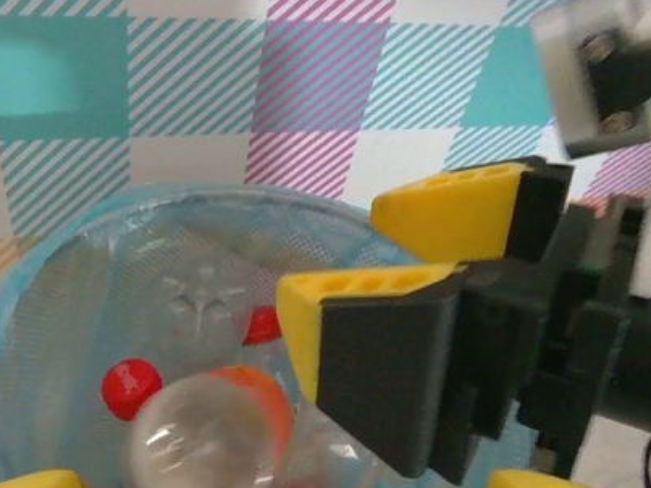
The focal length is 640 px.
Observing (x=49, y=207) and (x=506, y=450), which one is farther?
(x=49, y=207)

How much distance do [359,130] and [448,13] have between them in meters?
0.10

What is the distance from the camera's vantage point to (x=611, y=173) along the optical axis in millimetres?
640

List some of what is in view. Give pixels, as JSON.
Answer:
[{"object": "orange label", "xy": [262, 390]}]

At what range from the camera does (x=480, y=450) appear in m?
0.29

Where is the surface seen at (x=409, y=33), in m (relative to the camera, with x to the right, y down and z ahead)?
(0.058, -0.147, 0.453)

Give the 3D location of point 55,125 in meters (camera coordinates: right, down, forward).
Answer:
(-0.180, -0.079, 0.412)

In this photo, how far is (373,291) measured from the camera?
175mm

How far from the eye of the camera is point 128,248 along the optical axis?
1.149 ft

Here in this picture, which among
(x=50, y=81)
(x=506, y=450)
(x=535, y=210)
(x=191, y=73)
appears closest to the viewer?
(x=535, y=210)

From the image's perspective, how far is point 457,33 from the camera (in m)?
0.47

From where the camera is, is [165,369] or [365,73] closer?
[165,369]

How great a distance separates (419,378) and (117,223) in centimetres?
22.7

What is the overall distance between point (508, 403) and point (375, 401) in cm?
3.4

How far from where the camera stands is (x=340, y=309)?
170mm

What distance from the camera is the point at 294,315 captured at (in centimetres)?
19.0

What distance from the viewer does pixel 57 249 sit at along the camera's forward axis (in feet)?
1.02

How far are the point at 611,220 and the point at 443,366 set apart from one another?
75 mm
